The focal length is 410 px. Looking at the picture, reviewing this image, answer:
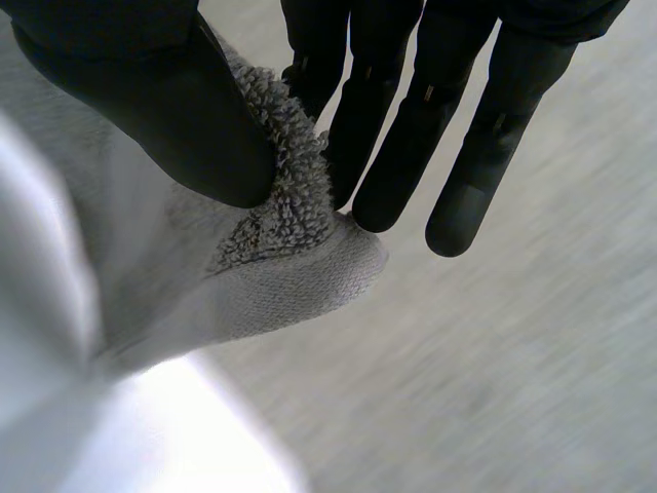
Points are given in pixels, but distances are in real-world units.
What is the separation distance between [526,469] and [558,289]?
26.1 cm

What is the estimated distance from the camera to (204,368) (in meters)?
0.557

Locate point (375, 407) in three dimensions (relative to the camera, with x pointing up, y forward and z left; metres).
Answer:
(-0.231, 0.568, -0.071)

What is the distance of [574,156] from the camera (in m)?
0.535

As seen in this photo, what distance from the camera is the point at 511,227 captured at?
0.545 metres

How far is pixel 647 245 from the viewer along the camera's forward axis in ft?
1.774

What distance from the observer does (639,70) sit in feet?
1.713

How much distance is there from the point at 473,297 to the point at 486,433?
19.6cm

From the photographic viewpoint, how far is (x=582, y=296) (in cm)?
54.8

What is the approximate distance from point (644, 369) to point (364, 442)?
398 mm

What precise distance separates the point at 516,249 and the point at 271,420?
1.367ft

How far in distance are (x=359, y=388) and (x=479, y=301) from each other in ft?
0.675

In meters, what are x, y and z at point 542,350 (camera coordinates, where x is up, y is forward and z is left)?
(-0.149, 0.555, -0.301)

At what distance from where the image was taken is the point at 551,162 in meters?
0.536

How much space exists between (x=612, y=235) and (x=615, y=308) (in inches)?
3.95

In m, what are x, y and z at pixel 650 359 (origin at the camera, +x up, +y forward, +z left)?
(-0.161, 0.550, -0.447)

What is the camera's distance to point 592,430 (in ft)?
1.835

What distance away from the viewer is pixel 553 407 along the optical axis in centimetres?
55.9
